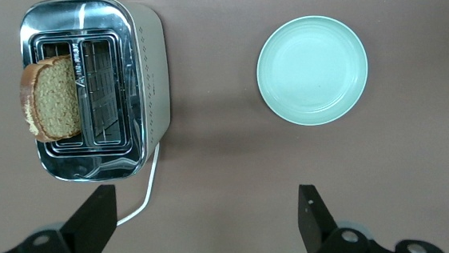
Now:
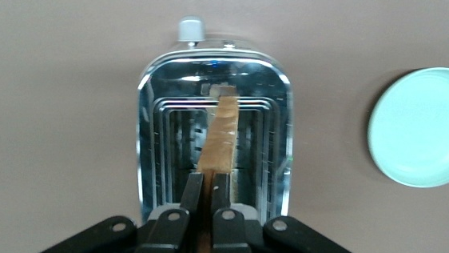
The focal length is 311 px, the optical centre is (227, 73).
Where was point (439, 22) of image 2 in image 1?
out of view
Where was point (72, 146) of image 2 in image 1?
[17, 103]
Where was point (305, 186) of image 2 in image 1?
[213, 130]
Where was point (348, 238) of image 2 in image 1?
[258, 178]
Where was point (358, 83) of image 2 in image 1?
[247, 36]
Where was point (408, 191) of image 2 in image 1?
[308, 133]
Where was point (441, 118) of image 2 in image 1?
[326, 63]
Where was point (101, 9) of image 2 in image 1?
out of view
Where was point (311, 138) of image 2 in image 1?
[213, 87]
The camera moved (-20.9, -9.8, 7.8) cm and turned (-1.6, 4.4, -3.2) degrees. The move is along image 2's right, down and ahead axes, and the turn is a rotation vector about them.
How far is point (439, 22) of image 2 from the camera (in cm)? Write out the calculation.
Match in image 1: out of view, so can't triangulate
Estimated depth ≈ 47.7 cm
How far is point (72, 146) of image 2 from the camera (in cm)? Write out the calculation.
Match in image 1: (17, 103)
Lens distortion: small
With the camera's turn undone = (17, 103) rotated by (1.6, -4.4, 3.2) degrees = (-21, 83)
Shift in x = -21 - 72 = -93 px
Pixels from centre = -21 - 227 = -248 px
Depth = (focal length × move right - pixels from centre × move ahead) / shift = (311 × (-20.9) - (-248) × 7.8) / (-93) = (-6499.9 - (-1934.4)) / (-93) = -4565.5 / (-93) = 49.1 cm
